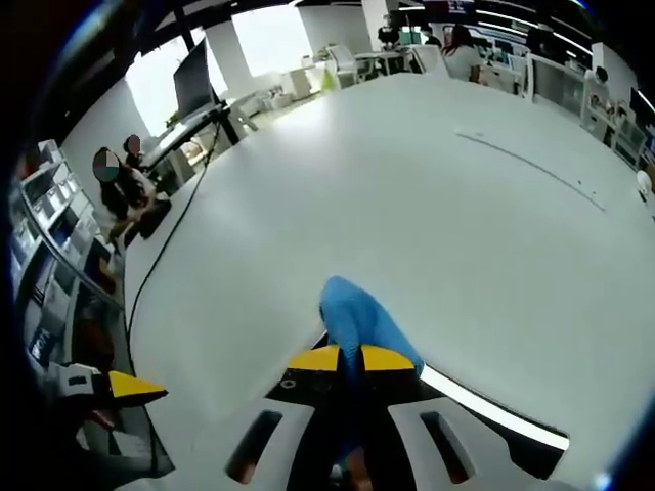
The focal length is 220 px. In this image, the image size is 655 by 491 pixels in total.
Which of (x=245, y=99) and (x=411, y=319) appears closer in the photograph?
(x=411, y=319)

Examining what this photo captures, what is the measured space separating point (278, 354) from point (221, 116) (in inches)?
30.00

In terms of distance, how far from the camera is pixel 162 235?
0.292 m

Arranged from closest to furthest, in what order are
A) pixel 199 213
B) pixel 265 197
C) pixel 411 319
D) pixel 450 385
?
pixel 450 385
pixel 411 319
pixel 265 197
pixel 199 213

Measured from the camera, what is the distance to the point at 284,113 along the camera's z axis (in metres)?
3.103

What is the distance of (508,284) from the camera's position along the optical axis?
0.436 feet

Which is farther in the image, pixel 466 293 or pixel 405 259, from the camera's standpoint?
pixel 405 259

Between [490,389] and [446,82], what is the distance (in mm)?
855

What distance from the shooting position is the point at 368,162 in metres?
0.261

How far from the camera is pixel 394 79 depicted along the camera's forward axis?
593 mm

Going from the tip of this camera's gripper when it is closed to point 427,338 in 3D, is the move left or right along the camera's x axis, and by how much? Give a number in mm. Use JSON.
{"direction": "right", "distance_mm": 47}

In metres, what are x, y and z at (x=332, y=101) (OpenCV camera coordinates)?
(-0.024, -0.407, 0.488)

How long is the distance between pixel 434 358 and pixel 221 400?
167mm

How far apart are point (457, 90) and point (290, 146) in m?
0.541

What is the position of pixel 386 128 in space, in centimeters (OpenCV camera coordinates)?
(7.6, -20.7, 31.8)

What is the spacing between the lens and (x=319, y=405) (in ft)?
0.199

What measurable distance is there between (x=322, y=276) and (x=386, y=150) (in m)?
0.200

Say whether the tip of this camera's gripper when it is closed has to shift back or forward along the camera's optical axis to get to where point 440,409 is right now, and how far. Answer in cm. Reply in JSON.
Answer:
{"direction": "back", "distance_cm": 7.5}

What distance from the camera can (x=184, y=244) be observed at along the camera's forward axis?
0.252 meters

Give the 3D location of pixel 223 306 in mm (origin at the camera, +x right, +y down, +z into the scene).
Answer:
(-111, 53, 178)

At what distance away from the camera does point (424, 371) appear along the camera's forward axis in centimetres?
11.2

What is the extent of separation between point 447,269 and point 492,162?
0.632 feet

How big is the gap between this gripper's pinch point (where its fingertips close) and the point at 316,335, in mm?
35

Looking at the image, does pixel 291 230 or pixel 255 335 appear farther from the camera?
pixel 291 230

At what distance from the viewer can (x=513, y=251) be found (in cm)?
14.7

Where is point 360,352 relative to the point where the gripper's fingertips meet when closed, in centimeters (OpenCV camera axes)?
(-0.1, -0.4, -2.8)

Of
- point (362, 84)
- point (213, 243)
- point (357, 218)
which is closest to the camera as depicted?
point (357, 218)
